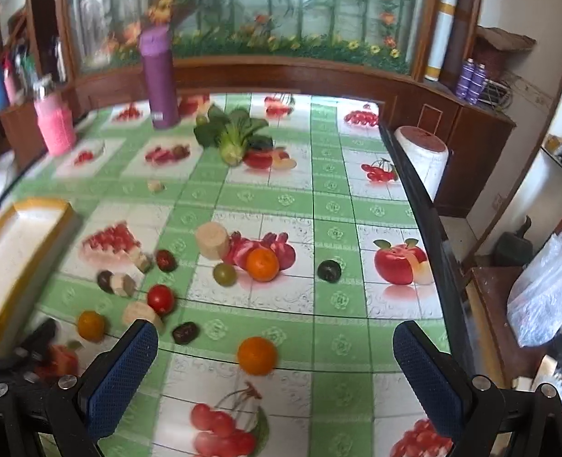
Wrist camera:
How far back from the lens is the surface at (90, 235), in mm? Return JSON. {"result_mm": 328}
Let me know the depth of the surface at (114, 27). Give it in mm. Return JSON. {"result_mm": 958}
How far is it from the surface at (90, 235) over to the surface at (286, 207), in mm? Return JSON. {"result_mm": 283}
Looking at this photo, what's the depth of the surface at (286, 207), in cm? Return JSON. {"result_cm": 38.9}
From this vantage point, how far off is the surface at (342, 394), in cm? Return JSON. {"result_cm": 21.9}
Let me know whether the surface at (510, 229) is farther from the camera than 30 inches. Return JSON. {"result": true}
